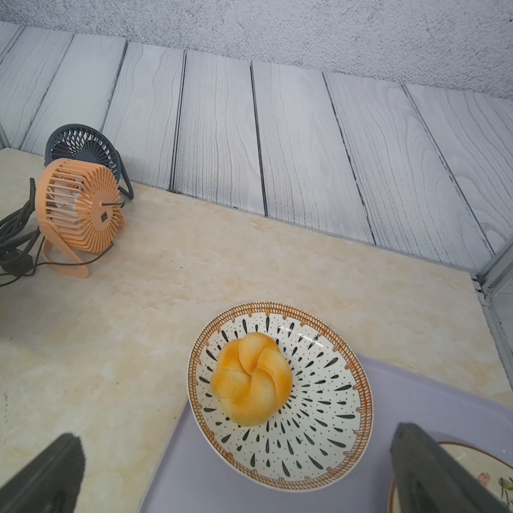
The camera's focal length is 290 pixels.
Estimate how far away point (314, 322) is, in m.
0.364
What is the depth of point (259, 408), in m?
0.287
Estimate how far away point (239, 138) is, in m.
0.558
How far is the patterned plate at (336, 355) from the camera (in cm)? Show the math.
Actual size ≈ 18.5 cm
Opposite edges: (230, 465), (328, 327)
Apparent size = √((328 - 230)² + (465 - 327)²) = 169 px
Depth = focal length × actual size / apparent size = 290 × 18.5 / 169 = 31.7 cm
